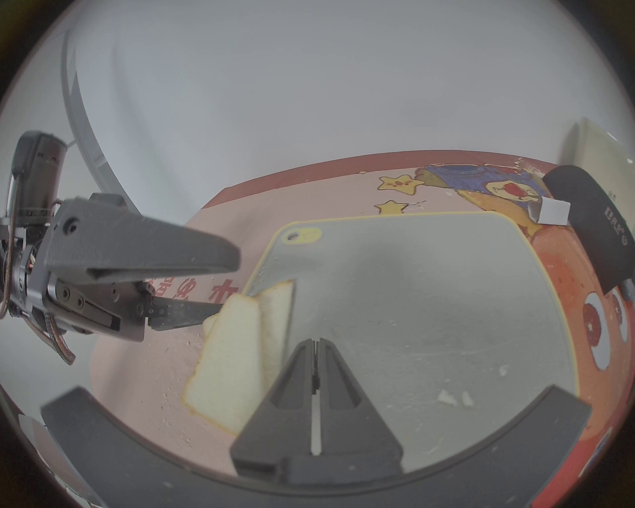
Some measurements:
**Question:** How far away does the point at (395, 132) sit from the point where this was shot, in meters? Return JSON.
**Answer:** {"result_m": 0.282}

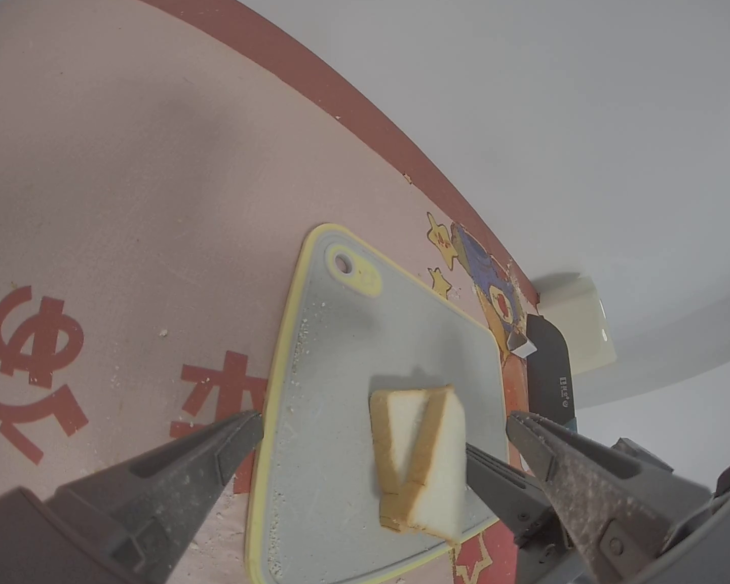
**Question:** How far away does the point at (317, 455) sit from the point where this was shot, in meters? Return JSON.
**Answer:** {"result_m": 0.105}

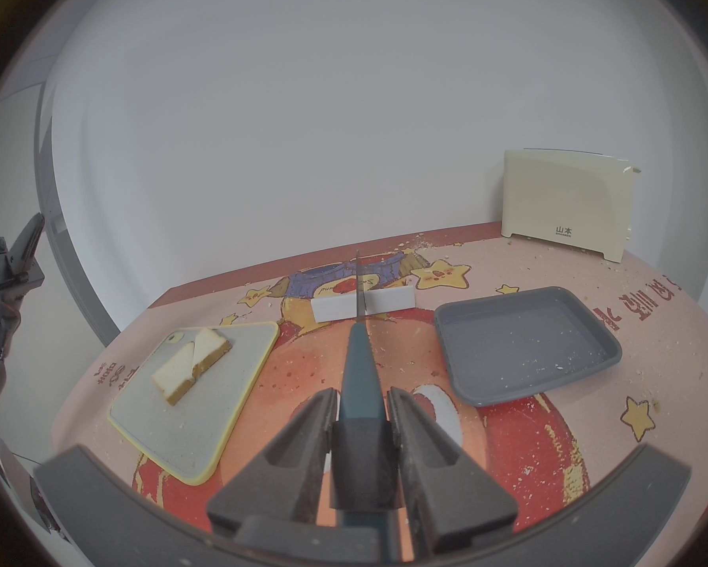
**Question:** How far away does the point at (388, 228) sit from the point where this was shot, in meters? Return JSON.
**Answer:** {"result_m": 0.417}

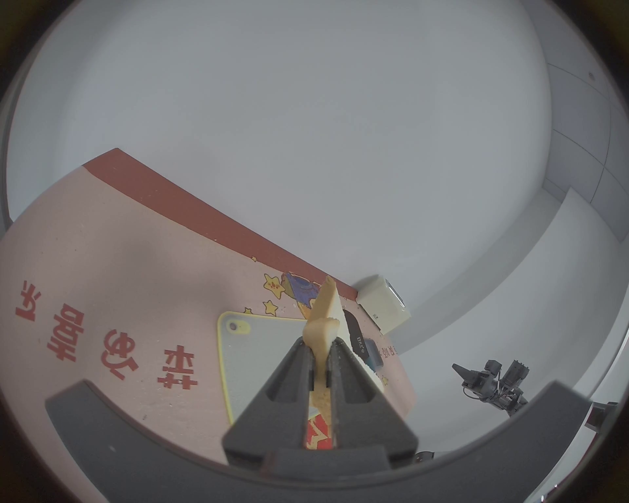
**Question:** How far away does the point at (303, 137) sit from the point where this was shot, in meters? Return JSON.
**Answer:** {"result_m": 0.356}

